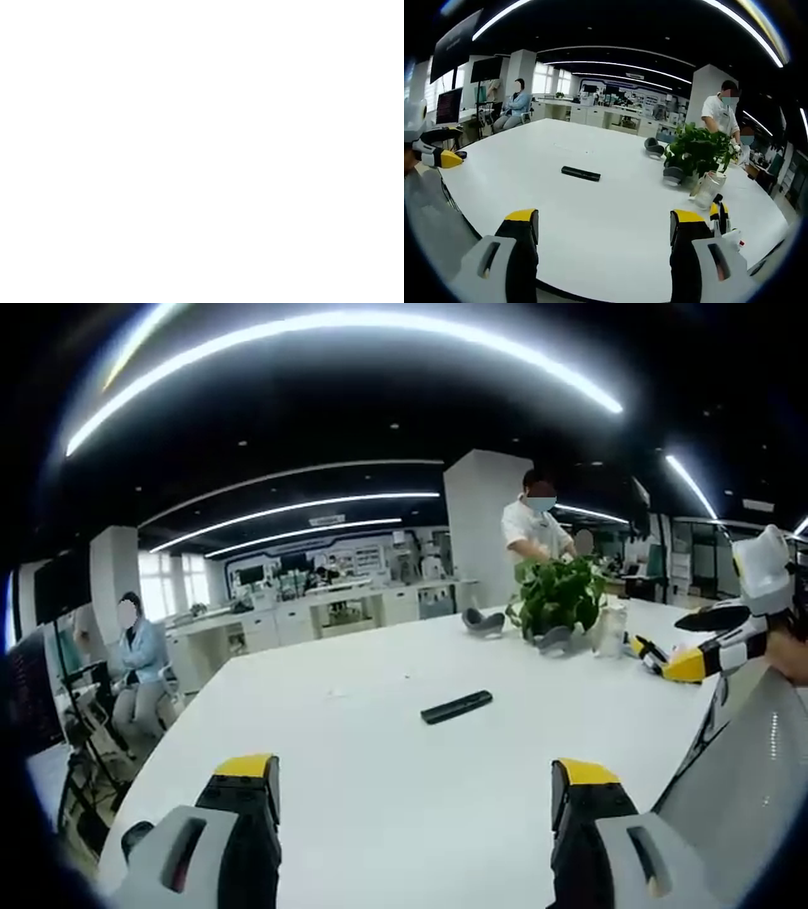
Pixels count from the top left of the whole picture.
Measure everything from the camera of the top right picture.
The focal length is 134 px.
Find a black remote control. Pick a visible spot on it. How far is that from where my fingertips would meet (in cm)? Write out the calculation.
Where the fingertips would meet: at (615, 206), depth ≈ 12.8 cm
Black remote control: at (581, 173), depth ≈ 49.0 cm
Forward = object depth - fingertip depth = 49.0 - 12.8 = 36.2 cm
Right of the fingertips ≈ -10.1 cm
Down from the fingertips ≈ 2.4 cm
Total distance = sqrt(forward^2 + right^2 + down^2) = sqrt(36.2^2 + (-10.1)^2 + 2.4^2) = 37.7 cm
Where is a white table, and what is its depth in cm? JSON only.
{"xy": [612, 214], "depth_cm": 34.5}
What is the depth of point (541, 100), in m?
2.905
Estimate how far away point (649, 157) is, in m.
0.764
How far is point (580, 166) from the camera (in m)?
0.552
